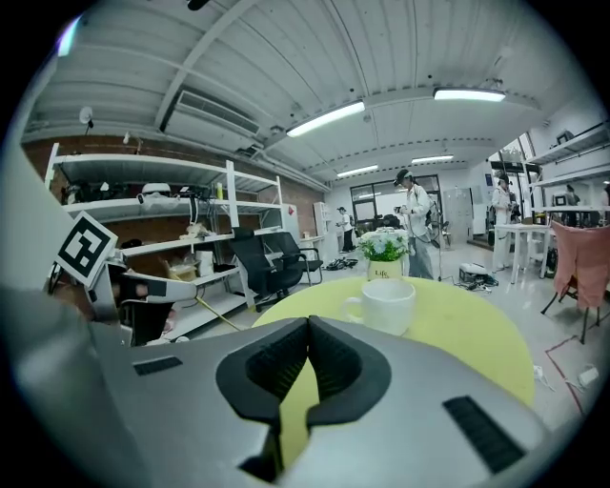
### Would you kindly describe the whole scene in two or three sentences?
A gripper with dark fingertips is in front of a round yellow table that holds a white mug and a pot of white flowers with green leaves. Behind it is a workshop-like room with white shelves along the left side, black chairs and several people standing. Long lights hang from the pale, ribbed ceiling.

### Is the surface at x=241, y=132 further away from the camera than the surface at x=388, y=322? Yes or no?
yes

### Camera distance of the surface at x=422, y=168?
That's 4.30 metres.

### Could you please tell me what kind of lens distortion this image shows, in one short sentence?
The image has strong fisheye distortion, with dark, rounded corners.

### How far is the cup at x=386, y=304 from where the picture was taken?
Depth: 0.22 metres.

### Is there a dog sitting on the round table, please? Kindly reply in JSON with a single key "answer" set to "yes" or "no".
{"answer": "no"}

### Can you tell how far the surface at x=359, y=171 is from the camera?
Its depth is about 4.31 metres.

